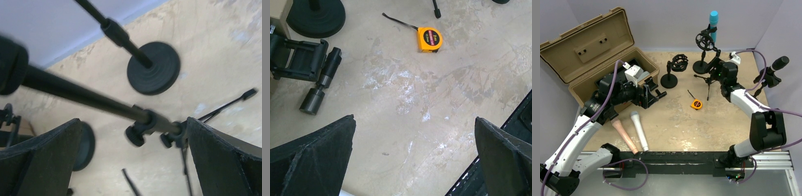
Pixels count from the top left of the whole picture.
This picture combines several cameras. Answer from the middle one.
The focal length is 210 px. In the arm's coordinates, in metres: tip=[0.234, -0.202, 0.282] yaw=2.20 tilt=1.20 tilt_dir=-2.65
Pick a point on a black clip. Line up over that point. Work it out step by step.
Black clip: pixel (294, 58)
Going straight down, the gripper lands at: (372, 145)
Gap right in the picture ≈ -0.119 m
Gap up in the picture ≈ 0.094 m
Picture right, in the arm's axes = (cos(yaw), sin(yaw)) = (cos(2.20), sin(2.20)) = (-0.589, 0.808)
Picture up, in the arm's axes = (-sin(yaw), cos(yaw)) = (-0.808, -0.589)
Move = gap right · picture right + gap up · picture up = -0.119 · (-0.589, 0.808) + 0.094 · (-0.808, -0.589) = (-0.006, -0.152) m
New position = tip + move = (0.234, -0.202) + (-0.006, -0.152) = (0.228, -0.354) m
Length of the move = √((-0.006)² + (-0.152)²) = 0.152 m
Lined up before moving (within 0.02 m)? 0.152 ≥ 0.02, so no
